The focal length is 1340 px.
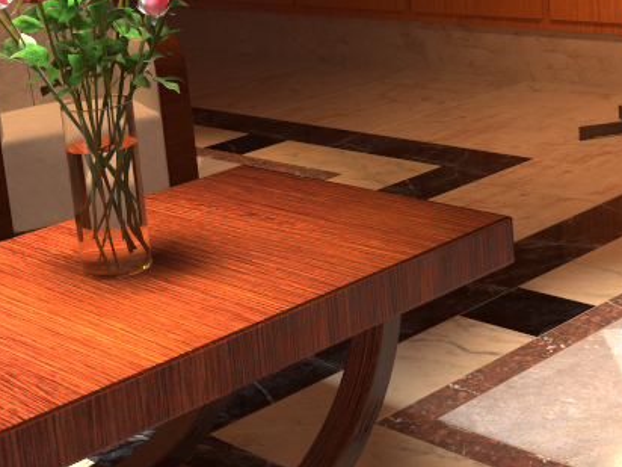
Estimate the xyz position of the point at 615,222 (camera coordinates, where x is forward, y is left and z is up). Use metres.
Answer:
(3.95, -0.89, 0.03)

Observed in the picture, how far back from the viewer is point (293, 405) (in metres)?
2.96

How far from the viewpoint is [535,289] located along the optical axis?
3.50m

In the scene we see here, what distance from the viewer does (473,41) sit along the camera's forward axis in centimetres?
611

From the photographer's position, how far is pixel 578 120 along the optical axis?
16.9 feet

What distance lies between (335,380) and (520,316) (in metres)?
0.54

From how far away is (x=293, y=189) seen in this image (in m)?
2.63

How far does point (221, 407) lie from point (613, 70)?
3.45 meters

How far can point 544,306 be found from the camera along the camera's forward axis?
3384 millimetres

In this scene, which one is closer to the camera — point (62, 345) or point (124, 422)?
point (124, 422)

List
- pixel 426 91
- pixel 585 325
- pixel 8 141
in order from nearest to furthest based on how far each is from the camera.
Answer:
pixel 585 325 → pixel 8 141 → pixel 426 91

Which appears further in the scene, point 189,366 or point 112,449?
point 112,449

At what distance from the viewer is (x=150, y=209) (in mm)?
2592

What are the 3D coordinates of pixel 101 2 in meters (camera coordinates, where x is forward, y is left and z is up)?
(2.01, 0.32, 0.35)

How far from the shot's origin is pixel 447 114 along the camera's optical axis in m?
5.47

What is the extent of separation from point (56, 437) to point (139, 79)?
609mm

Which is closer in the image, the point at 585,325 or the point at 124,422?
the point at 124,422

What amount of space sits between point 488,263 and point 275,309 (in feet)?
1.54

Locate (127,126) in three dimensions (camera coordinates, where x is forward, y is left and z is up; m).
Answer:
(2.16, 0.30, 0.17)

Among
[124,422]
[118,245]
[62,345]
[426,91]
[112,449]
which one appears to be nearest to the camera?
[124,422]

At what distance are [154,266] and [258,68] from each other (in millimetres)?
4648

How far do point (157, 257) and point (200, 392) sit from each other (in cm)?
44

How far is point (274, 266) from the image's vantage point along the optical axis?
2204mm
